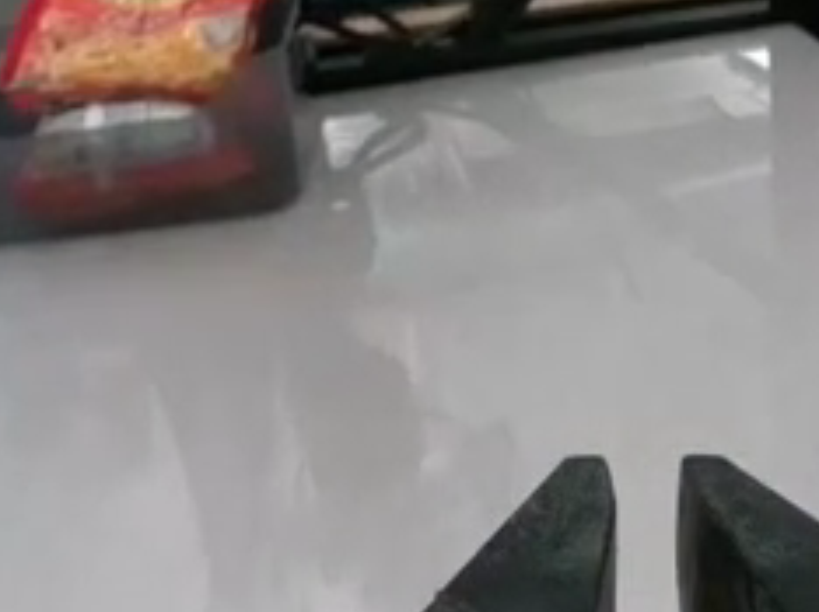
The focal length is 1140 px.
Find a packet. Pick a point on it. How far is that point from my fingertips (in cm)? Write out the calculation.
Where the fingertips would meet: at (645, 526), depth ≈ 11.0 cm
Packet: at (138, 19), depth ≈ 59.2 cm
Forward = object depth − fingertip depth = 59.2 − 11.0 = 48.2 cm
Right of the fingertips ≈ -22.1 cm
Down from the fingertips ≈ -18.2 cm
Distance = √(forward² + right² + down²) = √(48.2² + (-22.1)² + (-18.2)²) = 56.1 cm
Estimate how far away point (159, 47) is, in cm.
58.0
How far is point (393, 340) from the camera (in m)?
0.463
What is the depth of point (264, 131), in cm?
57.0
